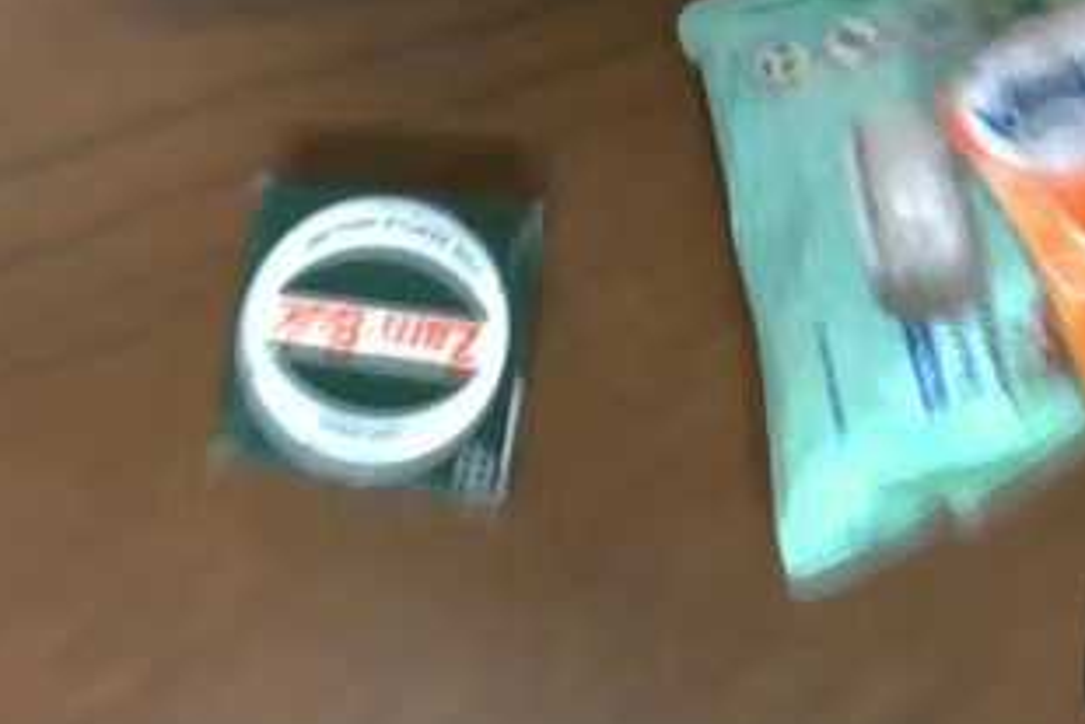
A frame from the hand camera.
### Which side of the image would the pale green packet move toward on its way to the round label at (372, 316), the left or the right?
left

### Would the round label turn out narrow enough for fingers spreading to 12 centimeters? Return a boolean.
true

